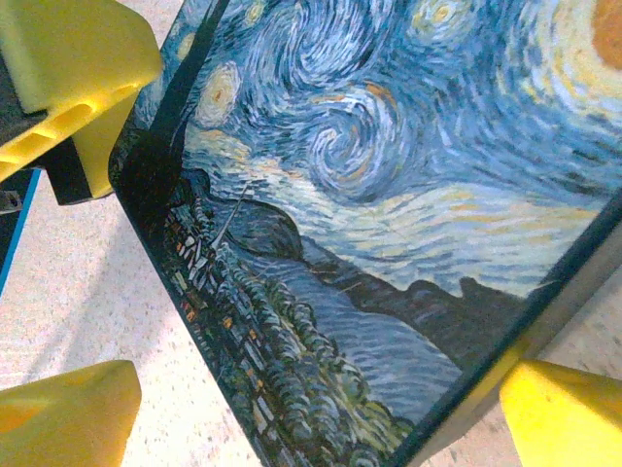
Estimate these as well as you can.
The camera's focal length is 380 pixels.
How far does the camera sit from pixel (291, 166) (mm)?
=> 97 millimetres.
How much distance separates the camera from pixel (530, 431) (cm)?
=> 8.2 centimetres.
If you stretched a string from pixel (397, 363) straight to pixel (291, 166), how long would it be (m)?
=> 0.053 metres.
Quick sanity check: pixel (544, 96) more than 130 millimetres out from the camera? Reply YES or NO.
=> NO.
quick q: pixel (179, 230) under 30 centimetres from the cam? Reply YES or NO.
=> YES.
